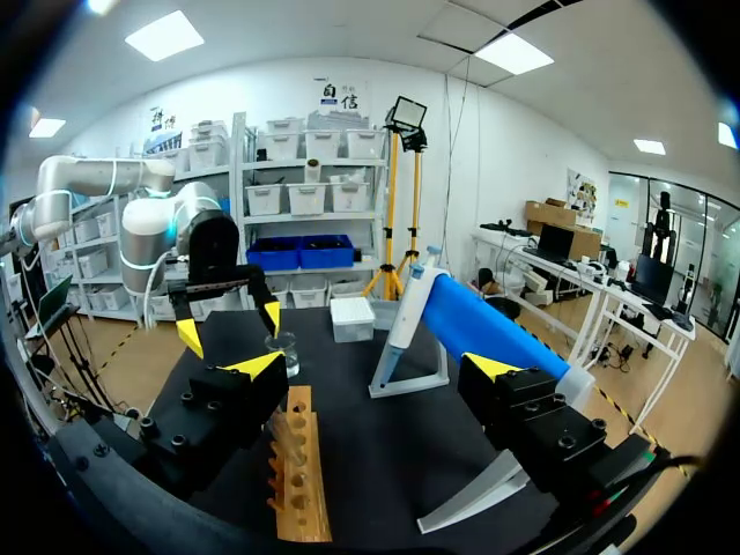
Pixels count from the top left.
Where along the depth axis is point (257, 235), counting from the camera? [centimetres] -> Point (257, 235) sits 220.3 centimetres from the camera.
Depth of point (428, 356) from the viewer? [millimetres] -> From the lens, point (428, 356) is about 550 millimetres away.
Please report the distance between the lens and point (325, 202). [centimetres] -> Point (325, 202) appears at a camera distance of 189.1 centimetres.
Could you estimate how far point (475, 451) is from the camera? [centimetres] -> Looking through the camera, point (475, 451) is about 29.0 centimetres away.
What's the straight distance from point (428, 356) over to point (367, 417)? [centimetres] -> Point (428, 356) and point (367, 417) sit about 23.0 centimetres from each other.
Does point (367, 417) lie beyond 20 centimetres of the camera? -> yep
